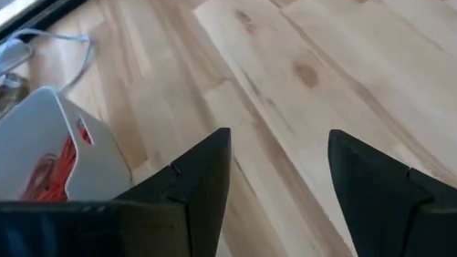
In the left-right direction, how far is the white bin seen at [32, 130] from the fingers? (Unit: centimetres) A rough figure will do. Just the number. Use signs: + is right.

-27

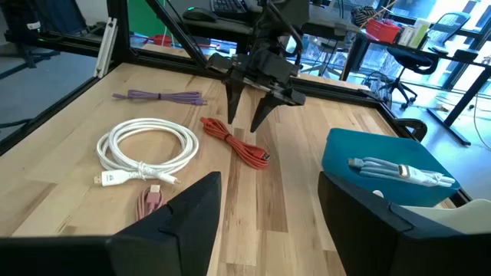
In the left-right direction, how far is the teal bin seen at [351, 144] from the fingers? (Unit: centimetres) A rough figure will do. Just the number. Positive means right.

17

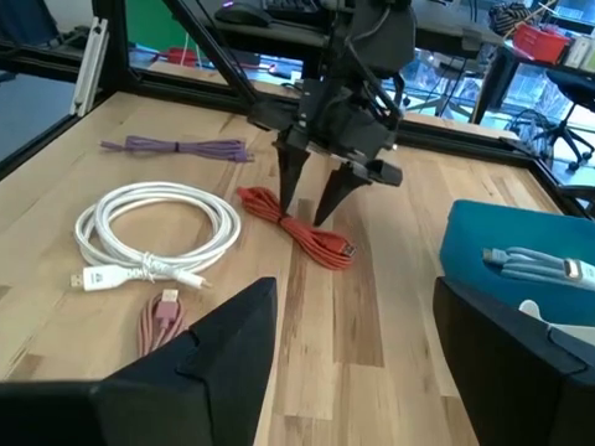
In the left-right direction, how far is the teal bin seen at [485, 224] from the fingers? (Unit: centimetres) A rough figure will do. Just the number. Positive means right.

17

